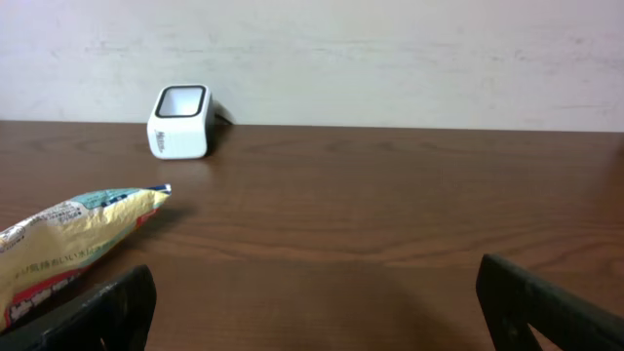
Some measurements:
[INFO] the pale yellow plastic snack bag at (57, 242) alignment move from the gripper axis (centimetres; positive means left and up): [20, -8]
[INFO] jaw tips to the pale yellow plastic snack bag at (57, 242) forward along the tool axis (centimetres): 13
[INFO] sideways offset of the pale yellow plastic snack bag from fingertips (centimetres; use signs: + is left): 20
